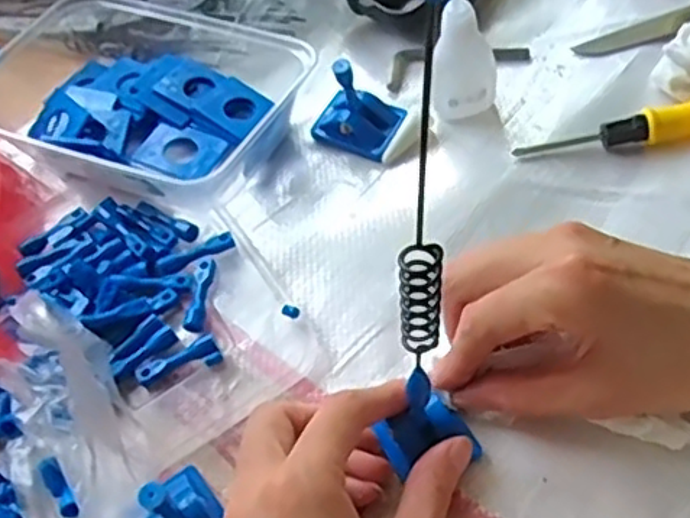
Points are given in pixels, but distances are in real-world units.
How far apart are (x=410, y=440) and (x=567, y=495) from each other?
6.5 cm

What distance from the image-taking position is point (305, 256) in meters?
0.40

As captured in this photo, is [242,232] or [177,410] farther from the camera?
[242,232]

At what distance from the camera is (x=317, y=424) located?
28.3 cm

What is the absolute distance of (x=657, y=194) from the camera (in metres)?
0.38

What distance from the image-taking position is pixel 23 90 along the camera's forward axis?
0.53 metres

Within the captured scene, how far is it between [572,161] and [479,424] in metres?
0.15

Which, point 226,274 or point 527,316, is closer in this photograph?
point 527,316

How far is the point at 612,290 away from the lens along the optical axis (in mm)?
275

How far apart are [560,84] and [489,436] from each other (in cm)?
20.5

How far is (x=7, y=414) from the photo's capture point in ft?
1.17

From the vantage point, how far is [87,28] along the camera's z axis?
500 mm

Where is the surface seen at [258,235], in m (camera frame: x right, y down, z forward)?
(-0.043, -0.012, 0.412)

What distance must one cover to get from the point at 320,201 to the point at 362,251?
44mm

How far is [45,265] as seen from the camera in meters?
0.41

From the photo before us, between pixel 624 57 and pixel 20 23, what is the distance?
1.194 ft

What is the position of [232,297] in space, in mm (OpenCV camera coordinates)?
(-53, 19, 394)

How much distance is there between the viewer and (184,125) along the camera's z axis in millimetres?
446

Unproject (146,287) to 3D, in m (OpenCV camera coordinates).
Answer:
(-0.092, 0.014, 0.389)

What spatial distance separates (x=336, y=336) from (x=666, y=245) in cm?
15.9

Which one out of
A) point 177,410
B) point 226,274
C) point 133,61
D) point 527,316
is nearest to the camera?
point 527,316

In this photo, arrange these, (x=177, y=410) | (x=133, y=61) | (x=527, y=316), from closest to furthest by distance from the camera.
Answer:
(x=527, y=316), (x=177, y=410), (x=133, y=61)

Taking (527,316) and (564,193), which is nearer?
(527,316)
